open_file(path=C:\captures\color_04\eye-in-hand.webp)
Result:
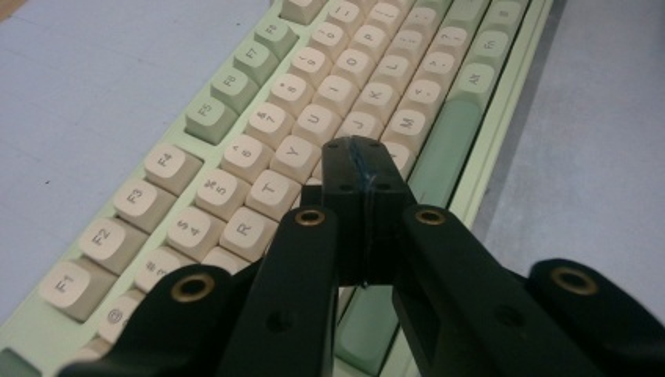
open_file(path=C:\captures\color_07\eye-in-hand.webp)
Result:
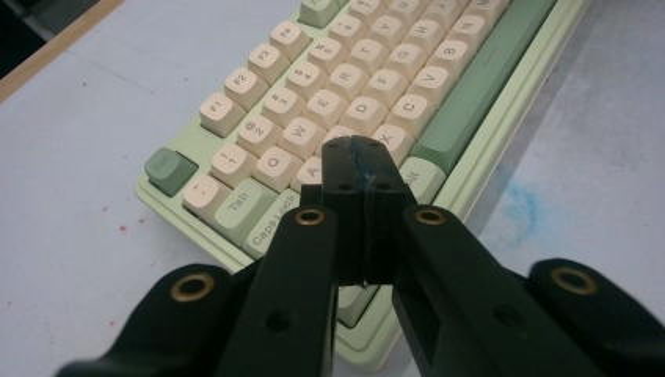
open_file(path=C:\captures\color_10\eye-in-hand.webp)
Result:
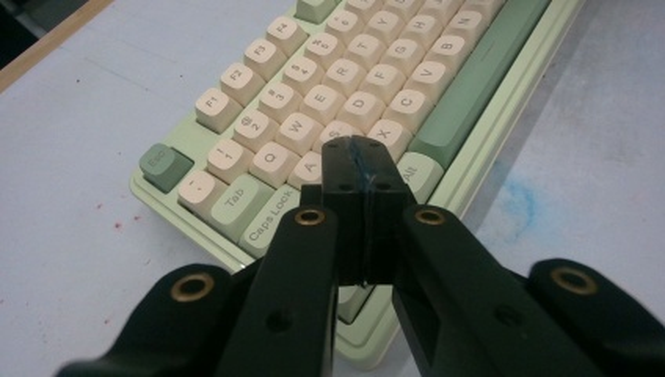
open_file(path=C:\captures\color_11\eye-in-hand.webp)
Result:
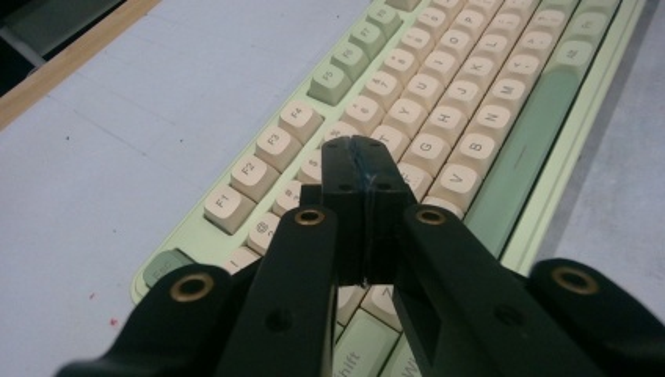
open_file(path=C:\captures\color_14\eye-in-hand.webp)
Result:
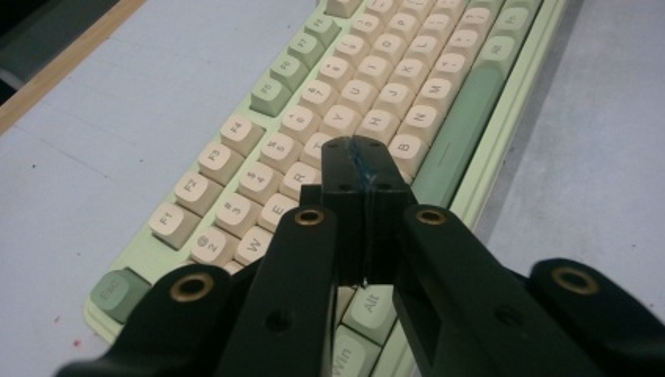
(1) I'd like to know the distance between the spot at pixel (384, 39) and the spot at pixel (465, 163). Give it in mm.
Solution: About 89 millimeters.
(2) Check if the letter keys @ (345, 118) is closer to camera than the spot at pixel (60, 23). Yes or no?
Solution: Yes.
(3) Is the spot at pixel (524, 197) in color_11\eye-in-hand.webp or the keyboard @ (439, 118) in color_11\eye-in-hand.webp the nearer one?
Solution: The spot at pixel (524, 197) in color_11\eye-in-hand.webp.
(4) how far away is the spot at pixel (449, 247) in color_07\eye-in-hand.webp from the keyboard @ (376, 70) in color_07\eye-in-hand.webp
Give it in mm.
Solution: About 118 millimeters.
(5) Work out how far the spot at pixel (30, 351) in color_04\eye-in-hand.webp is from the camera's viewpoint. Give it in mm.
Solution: About 121 millimeters.
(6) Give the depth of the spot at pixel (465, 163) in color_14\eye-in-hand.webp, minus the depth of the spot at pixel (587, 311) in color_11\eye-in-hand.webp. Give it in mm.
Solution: 97 millimeters.
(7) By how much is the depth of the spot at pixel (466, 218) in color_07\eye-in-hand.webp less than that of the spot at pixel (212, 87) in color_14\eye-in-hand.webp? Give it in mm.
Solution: 116 millimeters.
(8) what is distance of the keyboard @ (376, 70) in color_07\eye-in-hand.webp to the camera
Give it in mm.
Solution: About 164 millimeters.
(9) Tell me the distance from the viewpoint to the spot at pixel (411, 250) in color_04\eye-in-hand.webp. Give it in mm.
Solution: About 67 millimeters.
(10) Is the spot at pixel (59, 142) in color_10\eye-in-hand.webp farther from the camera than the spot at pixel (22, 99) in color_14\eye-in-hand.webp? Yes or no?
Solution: No.
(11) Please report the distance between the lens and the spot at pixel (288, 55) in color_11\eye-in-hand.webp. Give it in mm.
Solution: About 260 millimeters.
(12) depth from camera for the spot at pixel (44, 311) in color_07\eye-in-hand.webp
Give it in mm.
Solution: About 180 millimeters.
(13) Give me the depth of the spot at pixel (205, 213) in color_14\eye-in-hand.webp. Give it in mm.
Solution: About 166 millimeters.
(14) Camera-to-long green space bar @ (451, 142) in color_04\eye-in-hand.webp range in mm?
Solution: About 141 millimeters.
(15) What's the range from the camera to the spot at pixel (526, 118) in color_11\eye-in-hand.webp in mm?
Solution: About 156 millimeters.
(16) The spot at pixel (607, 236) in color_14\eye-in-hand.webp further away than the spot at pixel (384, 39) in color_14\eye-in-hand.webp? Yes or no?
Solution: No.
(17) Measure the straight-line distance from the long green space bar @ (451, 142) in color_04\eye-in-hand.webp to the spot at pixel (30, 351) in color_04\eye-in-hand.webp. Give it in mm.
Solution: About 176 millimeters.
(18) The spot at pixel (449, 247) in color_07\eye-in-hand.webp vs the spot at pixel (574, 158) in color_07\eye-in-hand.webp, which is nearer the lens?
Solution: The spot at pixel (449, 247) in color_07\eye-in-hand.webp.
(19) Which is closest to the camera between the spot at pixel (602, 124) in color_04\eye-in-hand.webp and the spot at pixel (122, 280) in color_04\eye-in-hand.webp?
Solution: The spot at pixel (122, 280) in color_04\eye-in-hand.webp.
